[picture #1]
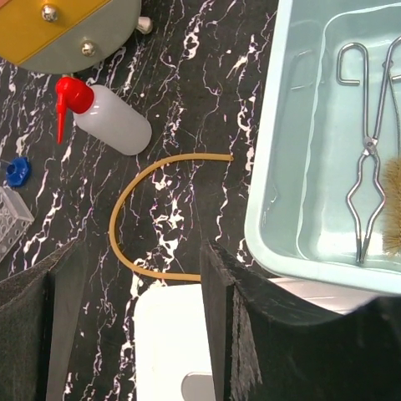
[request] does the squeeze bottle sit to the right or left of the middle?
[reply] left
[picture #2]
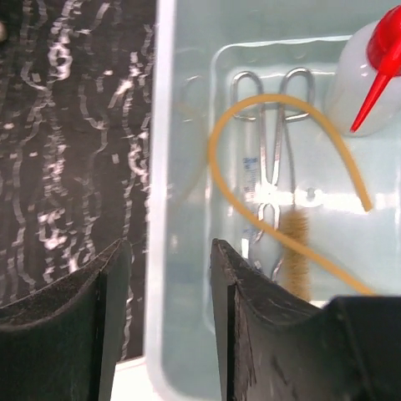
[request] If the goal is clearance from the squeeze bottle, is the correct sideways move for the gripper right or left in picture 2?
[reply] left
